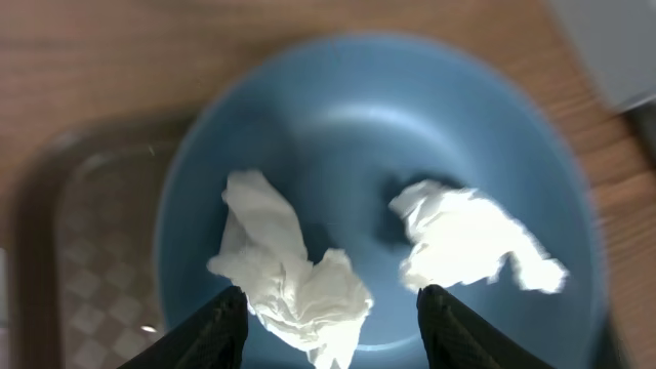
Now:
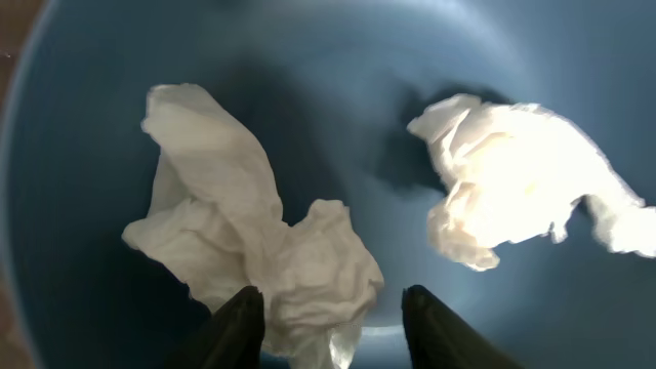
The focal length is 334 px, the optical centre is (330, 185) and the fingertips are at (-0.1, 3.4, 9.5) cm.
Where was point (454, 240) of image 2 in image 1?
[415, 281]
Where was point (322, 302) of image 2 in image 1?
[335, 315]
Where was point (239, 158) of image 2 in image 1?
[282, 220]
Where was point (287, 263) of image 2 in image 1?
[312, 289]
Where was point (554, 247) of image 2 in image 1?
[490, 287]
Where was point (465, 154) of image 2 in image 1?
[424, 224]
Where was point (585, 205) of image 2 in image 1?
[509, 258]
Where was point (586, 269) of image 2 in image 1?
[511, 303]
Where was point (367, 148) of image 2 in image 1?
[362, 216]
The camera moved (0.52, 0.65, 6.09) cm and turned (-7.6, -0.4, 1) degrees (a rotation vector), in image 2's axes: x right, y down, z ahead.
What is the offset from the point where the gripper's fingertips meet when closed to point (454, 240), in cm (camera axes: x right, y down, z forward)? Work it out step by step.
Match in image 1: (415, 281)
Lens distortion: small
Without the rotation = (415, 281) rotated by (7.6, 0.4, -1) degrees = (416, 233)
Parallax in x = 416 - 454 = -38 px
Pixels from centre = 416 - 330 = 86 px
Depth = (focal length × move right - pixels from centre × move ahead) / parallax = (334 × 0.52 - 86 × 6.09) / (-38) = (173.68 - 523.74) / (-38) = -350.06 / (-38) = 9.2 cm
Right of the camera = (x - centre x) × depth / focal length = (454 - 330) × 9.2 / 334 = 3.4 cm
Down from the camera = (y - centre y) × depth / focal length = (240 - 185) × 9.2 / 334 = 1.5 cm
From the fingertips = (right, down, depth) - fingertips = (3.4, 1.5, 9.2) - (-0.1, 3.4, 9.5) = (3.5, -1.9, -0.3) cm
Is that point where the fingertips would close? no
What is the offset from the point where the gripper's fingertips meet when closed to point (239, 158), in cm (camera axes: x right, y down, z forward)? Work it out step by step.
Match in image 1: (282, 220)
Lens distortion: small
Without the rotation = (282, 220) rotated by (7.6, 0.4, -1) degrees = (285, 176)
Parallax in x = 285 - 239 = 46 px
Pixels from centre = 285 - 330 = -45 px
Depth = (focal length × move right - pixels from centre × move ahead) / parallax = (334 × 0.52 - (-45) × 6.09) / 46 = (173.68 - (-274.05)) / 46 = 447.73 / 46 = 9.7 cm
Right of the camera = (x - centre x) × depth / focal length = (239 - 330) × 9.7 / 334 = -2.6 cm
Down from the camera = (y - centre y) × depth / focal length = (158 - 185) × 9.7 / 334 = -0.8 cm
From the fingertips = (right, down, depth) - fingertips = (-2.6, -0.8, 9.7) - (-0.1, 3.4, 9.5) = (-2.5, -4.2, 0.2) cm
Is that point where the fingertips would close? no
